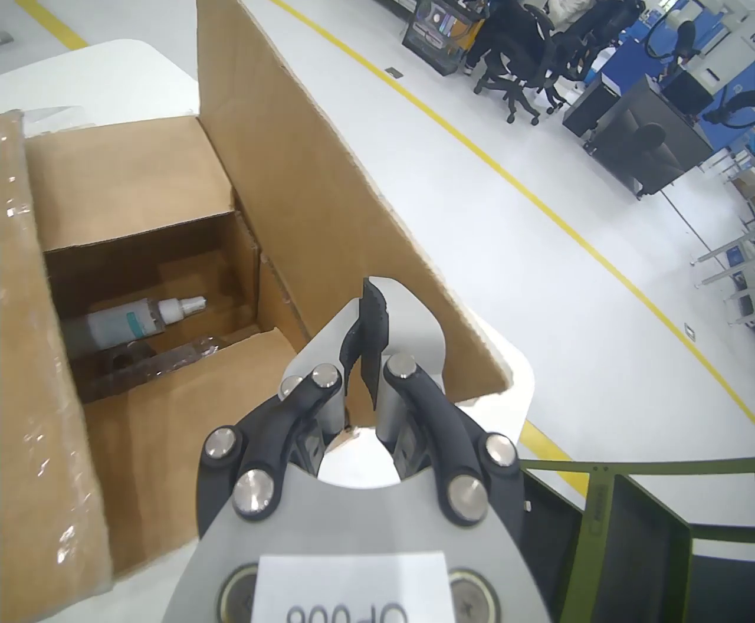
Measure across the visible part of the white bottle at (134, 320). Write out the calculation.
Actual size ≈ 3.5 cm
Opposite edges: (129, 303), (140, 338)
Apparent size = √((140 - 129)² + (338 - 303)²) = 37 px
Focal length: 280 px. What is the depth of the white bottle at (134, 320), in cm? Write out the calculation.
Depth = focal length × actual size / apparent size = 280 × 3.5 / 37 = 26.5 cm
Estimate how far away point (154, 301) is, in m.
0.293
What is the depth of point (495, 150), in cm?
193.5
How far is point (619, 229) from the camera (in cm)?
209.4
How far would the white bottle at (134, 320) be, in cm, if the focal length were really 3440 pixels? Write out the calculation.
Depth = focal length × actual size / apparent size = 3440 × 3.5 / 37 = 325.4 cm
